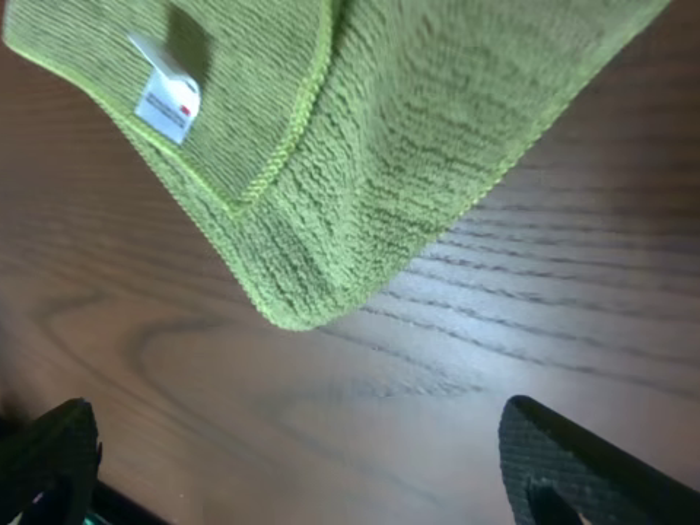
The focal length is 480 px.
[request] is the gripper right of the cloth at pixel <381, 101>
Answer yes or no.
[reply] No.
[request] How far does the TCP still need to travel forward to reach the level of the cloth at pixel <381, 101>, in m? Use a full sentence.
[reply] In the gripper's forward direction, the gap from the tips to the cloth at pixel <381, 101> measures 0.054 meters.
